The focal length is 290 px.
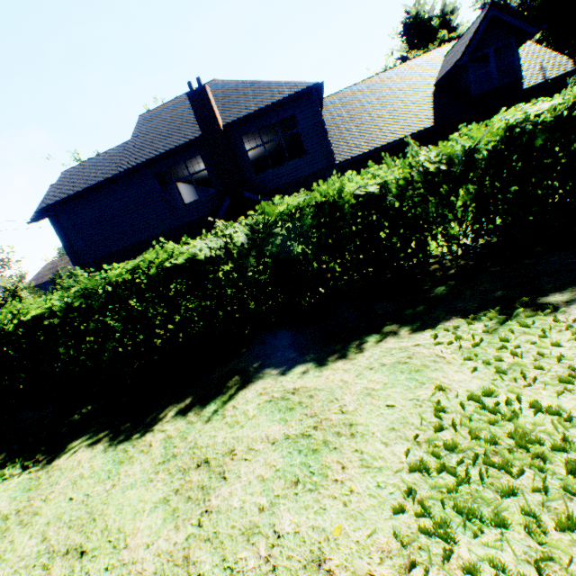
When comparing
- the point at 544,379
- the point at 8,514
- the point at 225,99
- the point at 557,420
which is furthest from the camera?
the point at 225,99

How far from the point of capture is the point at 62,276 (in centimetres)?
4119

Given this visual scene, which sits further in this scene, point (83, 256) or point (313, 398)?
point (83, 256)

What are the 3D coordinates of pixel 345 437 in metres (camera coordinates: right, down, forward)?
(0.52, 1.36, 2.62)

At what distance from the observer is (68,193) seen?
15.6 m

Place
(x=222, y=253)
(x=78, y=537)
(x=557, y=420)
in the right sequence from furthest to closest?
(x=222, y=253)
(x=78, y=537)
(x=557, y=420)

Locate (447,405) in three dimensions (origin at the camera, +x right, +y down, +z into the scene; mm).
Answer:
(1418, 1043, 2557)

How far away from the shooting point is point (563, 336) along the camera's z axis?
2986 millimetres

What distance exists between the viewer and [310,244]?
18.0ft

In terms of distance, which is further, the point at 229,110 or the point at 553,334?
the point at 229,110

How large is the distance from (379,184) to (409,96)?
44.0ft

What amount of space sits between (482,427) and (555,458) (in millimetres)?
423

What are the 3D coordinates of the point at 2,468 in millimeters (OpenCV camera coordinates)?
(-5011, 3165, 5051)

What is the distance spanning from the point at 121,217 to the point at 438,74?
720 inches

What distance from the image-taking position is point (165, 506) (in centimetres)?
289

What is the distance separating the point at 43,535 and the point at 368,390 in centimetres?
388

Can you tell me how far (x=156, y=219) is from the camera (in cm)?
1558

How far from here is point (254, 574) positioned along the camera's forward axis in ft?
6.18

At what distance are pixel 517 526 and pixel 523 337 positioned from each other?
2125mm

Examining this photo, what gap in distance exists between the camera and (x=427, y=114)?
44.2 feet

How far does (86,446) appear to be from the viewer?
14.7ft

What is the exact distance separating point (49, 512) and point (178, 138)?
15.6m
